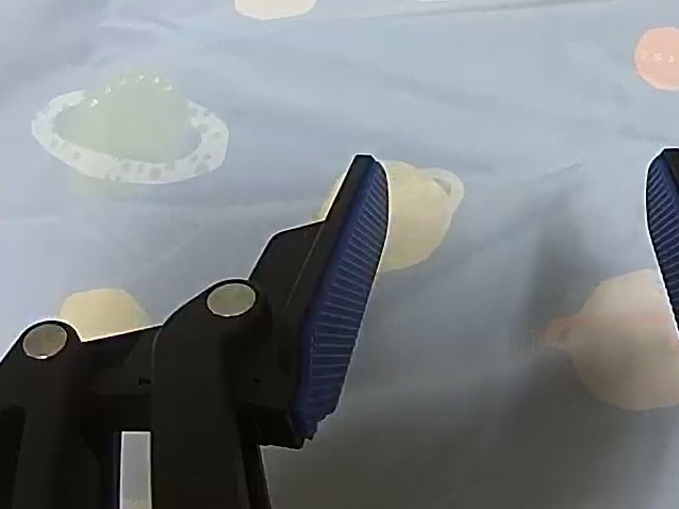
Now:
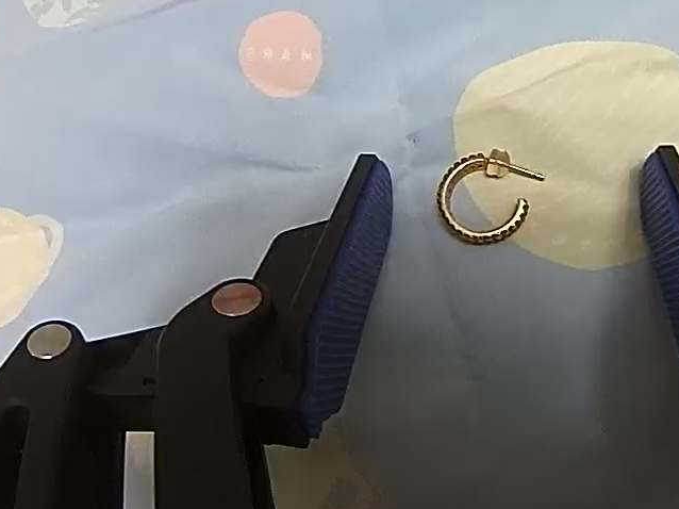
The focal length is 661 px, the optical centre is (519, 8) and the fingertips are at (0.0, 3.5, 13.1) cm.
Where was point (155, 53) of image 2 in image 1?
[545, 43]
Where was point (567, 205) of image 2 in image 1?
out of view
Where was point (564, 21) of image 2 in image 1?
out of view
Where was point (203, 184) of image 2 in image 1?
[599, 152]
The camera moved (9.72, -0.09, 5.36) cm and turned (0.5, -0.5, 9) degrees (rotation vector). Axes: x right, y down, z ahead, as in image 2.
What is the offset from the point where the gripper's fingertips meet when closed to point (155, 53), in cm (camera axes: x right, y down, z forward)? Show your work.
Match in image 1: (545, 43)
Lens distortion: too large to triangulate
Depth by eye ≈ 14.2 cm
Right of the camera ≈ -8.8 cm
Down from the camera ≈ 1.1 cm
From the fingertips = (right, down, depth) - fingertips = (-8.8, 1.1, 14.2) - (0.0, 3.5, 13.1) = (-8.8, -2.4, 1.1) cm
If I closed now, would that point be between the fingertips? no
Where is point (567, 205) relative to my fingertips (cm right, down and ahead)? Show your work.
Match in image 1: out of view, so can't triangulate
Depth by eye ≈ 12.0 cm
Right of the camera = (x - centre x) · depth / focal length = (567 - 519) · 12.0 / 661 = 0.9 cm
Down from the camera = (y - centre y) · depth / focal length = (205 - 8) · 12.0 / 661 = 3.6 cm
From the fingertips = (right, down, depth) - fingertips = (0.9, 3.6, 12.0) - (0.0, 3.5, 13.1) = (0.9, 0.1, -1.1) cm
If I closed now, would that point be between the fingertips? yes
